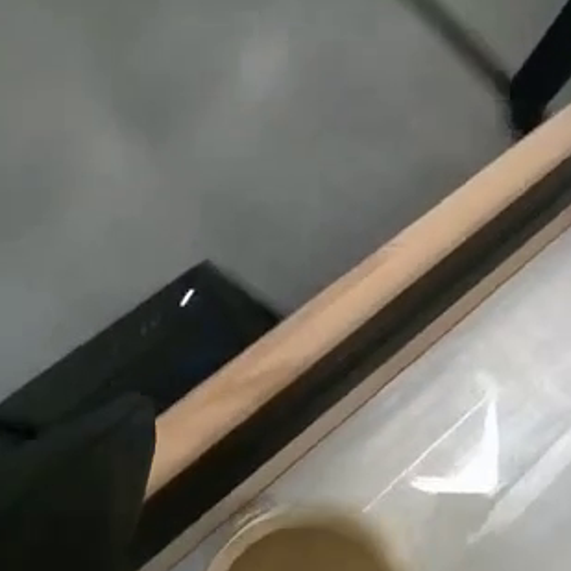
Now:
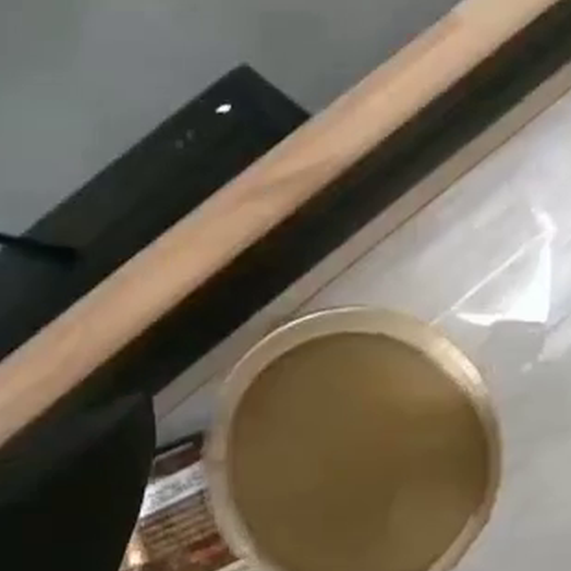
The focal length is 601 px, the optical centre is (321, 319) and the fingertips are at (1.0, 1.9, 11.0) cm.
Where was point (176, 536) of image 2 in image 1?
out of view
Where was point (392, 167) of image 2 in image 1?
[343, 368]
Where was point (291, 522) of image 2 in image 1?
out of view
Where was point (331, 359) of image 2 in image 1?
[285, 556]
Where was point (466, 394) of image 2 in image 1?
out of view
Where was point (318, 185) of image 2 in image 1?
[279, 387]
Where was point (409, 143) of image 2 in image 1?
[357, 347]
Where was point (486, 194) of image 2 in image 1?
[425, 384]
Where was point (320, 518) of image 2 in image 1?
out of view
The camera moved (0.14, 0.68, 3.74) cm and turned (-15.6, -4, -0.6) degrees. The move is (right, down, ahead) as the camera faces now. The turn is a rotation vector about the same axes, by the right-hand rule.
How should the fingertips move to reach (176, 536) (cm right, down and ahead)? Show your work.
In image 1: out of view, so can't triangulate
Depth ≈ 20.8 cm
Right of the camera = (x - centre x) * depth / focal length = (176 - 321) * 20.8 / 601 = -5.0 cm
Down from the camera = (y - centre y) * depth / focal length = (536 - 319) * 20.8 / 601 = 7.5 cm
From the fingertips = (right, down, depth) - fingertips = (-5.0, 7.5, 20.8) - (1.0, 1.9, 11.0) = (-6.0, 5.6, 9.8) cm
Between the fingers? no
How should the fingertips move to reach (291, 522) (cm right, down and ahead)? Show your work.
In image 1: out of view, so can't triangulate
Depth ≈ 11.7 cm
Right of the camera = (x - centre x) * depth / focal length = (291 - 321) * 11.7 / 601 = -0.6 cm
Down from the camera = (y - centre y) * depth / focal length = (522 - 319) * 11.7 / 601 = 4.0 cm
From the fingertips = (right, down, depth) - fingertips = (-0.6, 4.0, 11.7) - (1.0, 1.9, 11.0) = (-1.6, 2.1, 0.7) cm
Between the fingers? no
